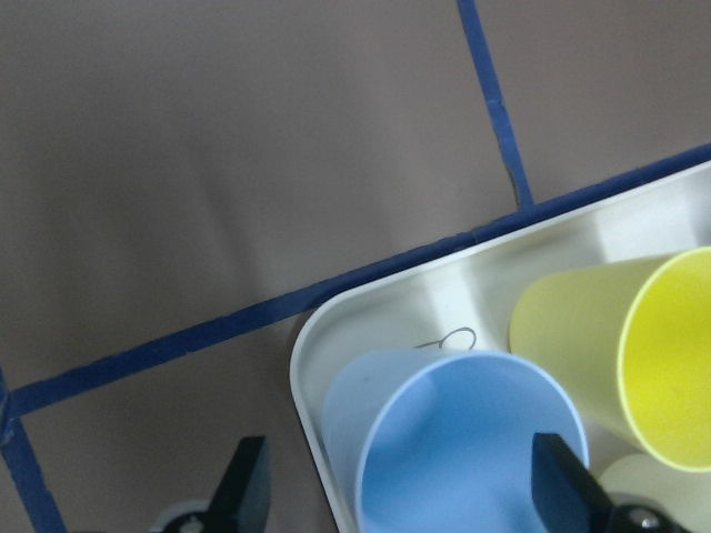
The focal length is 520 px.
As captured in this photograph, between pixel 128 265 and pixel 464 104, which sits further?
pixel 464 104

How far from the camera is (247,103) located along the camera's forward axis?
0.22 metres

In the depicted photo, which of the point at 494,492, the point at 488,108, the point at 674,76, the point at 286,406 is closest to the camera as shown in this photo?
the point at 494,492

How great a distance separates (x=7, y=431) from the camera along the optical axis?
195 mm

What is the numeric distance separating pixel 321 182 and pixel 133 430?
5.01 inches

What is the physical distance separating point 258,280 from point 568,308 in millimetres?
125

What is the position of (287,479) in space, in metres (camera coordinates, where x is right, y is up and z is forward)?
(-0.033, -0.091, 0.222)

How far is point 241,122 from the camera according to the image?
216mm

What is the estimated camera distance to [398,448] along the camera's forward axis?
0.735 ft

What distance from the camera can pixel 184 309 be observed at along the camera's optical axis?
21.2 centimetres

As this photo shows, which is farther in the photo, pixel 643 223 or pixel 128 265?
pixel 643 223

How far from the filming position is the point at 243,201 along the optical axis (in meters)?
0.22

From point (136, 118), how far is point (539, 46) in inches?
7.38

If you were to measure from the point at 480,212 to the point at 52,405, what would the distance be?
198 millimetres

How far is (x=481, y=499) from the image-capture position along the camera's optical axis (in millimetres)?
196

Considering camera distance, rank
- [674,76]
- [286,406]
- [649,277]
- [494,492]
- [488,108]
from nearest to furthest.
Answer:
[649,277] → [494,492] → [286,406] → [488,108] → [674,76]

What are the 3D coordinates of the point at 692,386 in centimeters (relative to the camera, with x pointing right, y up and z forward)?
(12.9, -4.8, 20.4)

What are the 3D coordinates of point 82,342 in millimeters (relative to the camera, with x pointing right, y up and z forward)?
(-110, -30, 203)

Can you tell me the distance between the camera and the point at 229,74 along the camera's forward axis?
0.704 ft

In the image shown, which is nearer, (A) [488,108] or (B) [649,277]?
(B) [649,277]

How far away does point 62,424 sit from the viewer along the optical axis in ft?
0.66

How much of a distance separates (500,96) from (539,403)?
0.470ft

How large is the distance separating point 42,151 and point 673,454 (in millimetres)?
255
